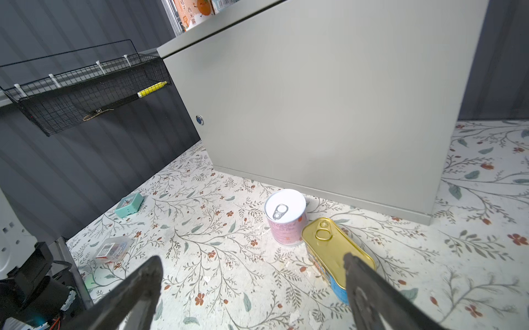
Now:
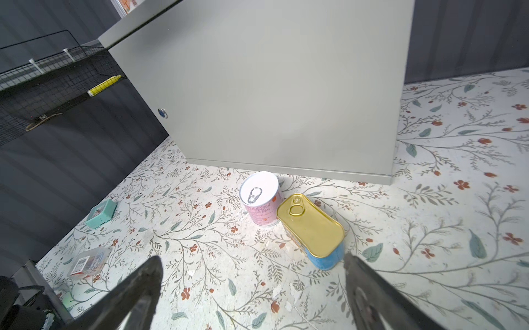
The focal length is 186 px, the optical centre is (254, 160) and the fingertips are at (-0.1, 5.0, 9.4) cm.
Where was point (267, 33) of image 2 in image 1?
[314, 58]
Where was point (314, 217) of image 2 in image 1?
[342, 246]
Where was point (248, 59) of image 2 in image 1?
[292, 80]
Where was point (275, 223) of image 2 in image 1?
[297, 244]
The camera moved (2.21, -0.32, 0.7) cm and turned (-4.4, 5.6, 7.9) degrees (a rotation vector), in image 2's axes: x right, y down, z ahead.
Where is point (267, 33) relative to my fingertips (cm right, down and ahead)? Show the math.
In image 1: (314, 58)
Lens distortion: small, but non-square pixels can throw off triangulation
Depth by eye ≈ 24.2 cm
Right of the camera ≈ 1.7 cm
Down from the camera ≈ -15.5 cm
From the fingertips = (right, down, depth) - fingertips = (1.7, -15.5, 24.2) - (-0.1, 5.0, 9.4) = (1.8, -20.5, 14.8) cm
Between the fingers? no
